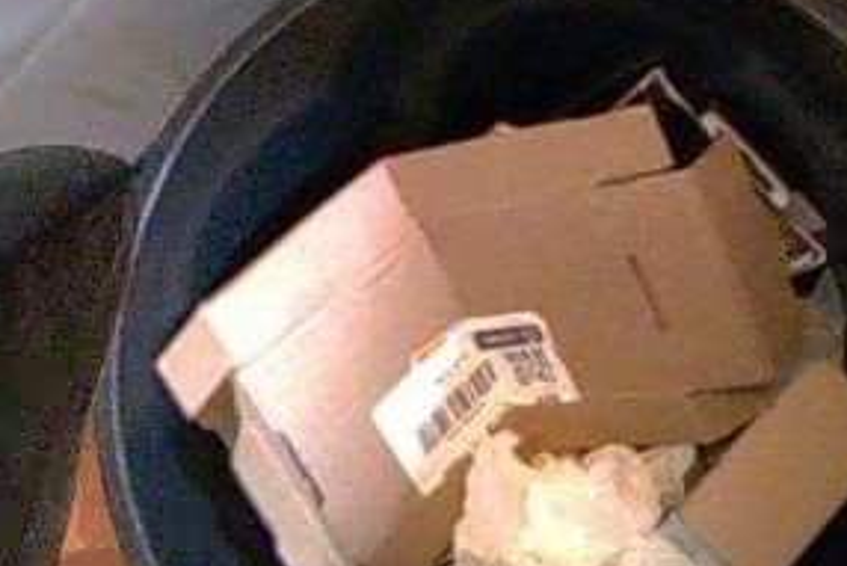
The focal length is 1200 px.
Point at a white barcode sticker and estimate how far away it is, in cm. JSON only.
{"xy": [490, 365], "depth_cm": 44.8}
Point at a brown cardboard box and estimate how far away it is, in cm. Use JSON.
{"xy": [570, 226], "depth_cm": 41.9}
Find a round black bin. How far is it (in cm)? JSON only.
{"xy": [430, 10], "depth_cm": 41.8}
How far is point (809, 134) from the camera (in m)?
0.419
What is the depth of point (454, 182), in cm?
42.9
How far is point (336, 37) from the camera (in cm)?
40.7
